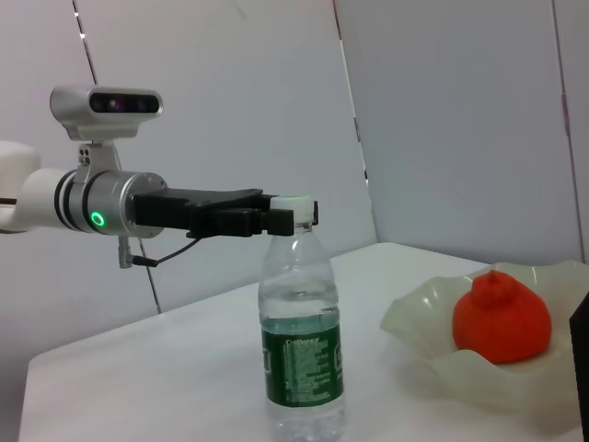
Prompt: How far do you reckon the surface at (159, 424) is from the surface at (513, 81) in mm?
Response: Approx. 532 mm

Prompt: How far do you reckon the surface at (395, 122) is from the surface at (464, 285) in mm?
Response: Approx. 386 mm

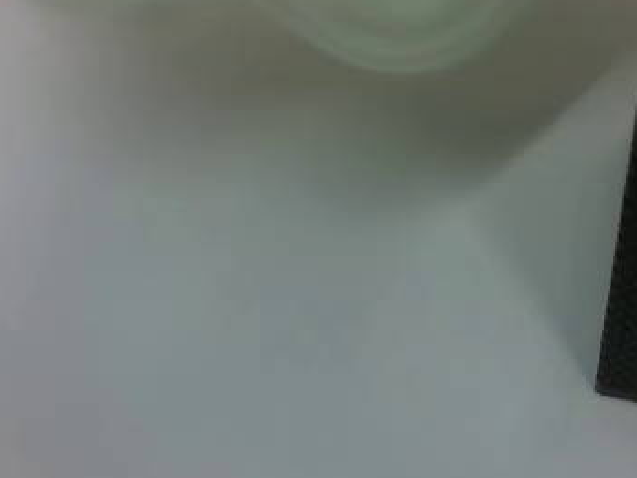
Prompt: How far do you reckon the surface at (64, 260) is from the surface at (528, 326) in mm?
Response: Approx. 105 mm

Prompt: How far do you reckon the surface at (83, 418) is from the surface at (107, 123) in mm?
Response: Approx. 73 mm

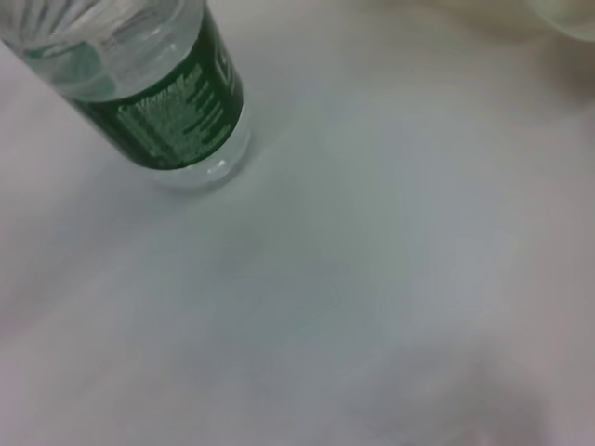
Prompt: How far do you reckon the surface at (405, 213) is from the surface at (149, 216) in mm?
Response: Approx. 113 mm

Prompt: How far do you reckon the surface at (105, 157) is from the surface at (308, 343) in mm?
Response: Approx. 129 mm

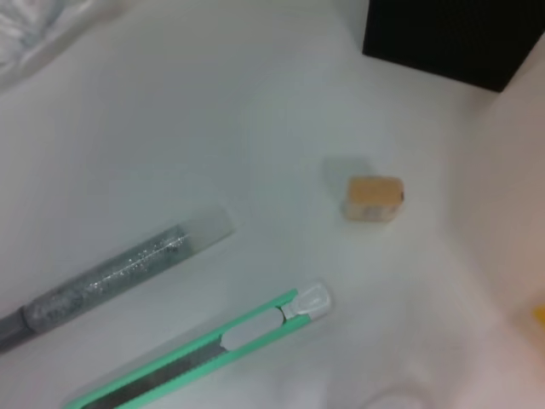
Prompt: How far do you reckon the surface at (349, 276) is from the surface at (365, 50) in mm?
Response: Approx. 112 mm

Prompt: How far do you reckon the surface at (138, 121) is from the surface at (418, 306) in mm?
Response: Approx. 165 mm

